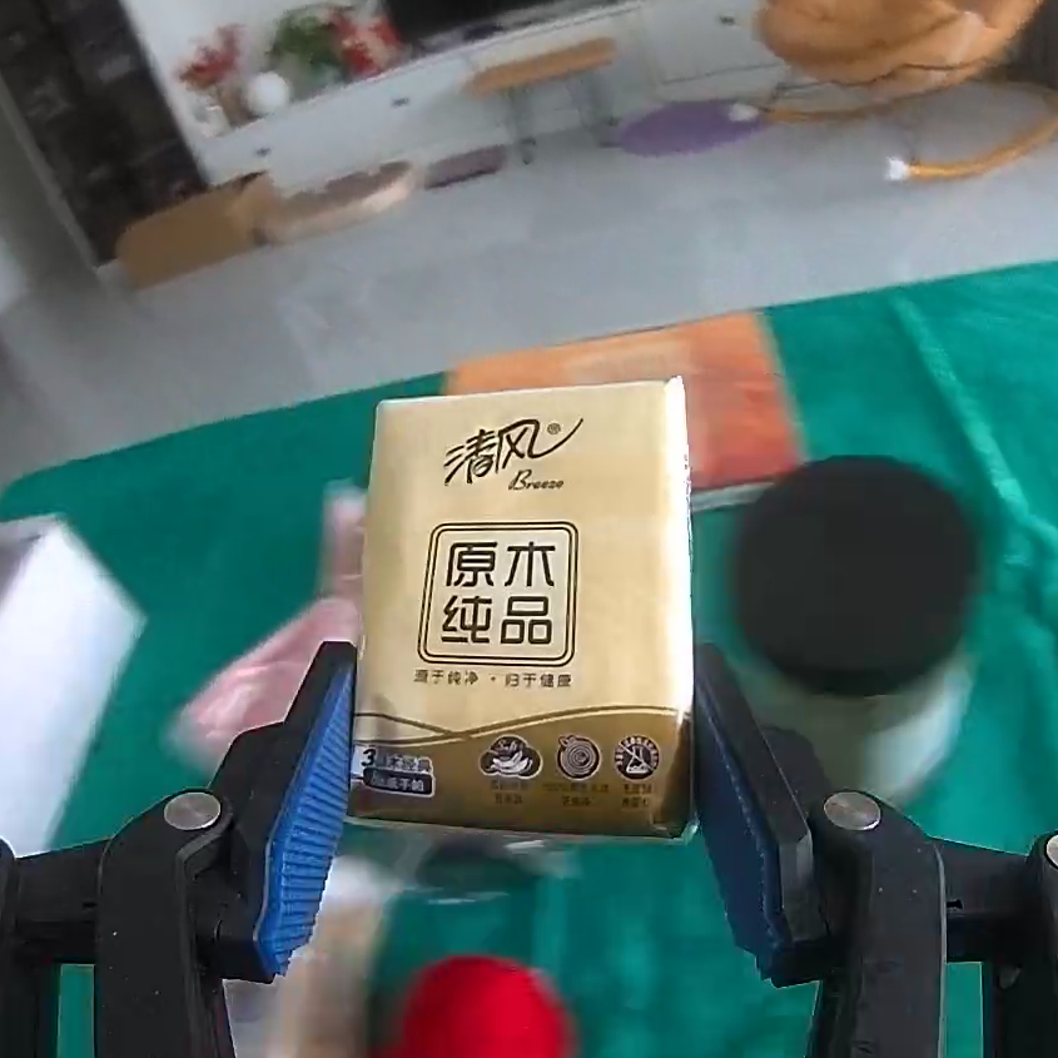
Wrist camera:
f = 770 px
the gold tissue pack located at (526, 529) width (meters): 0.05
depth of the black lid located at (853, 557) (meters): 0.21
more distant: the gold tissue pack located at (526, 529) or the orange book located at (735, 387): orange book
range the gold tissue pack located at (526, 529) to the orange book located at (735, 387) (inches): 13
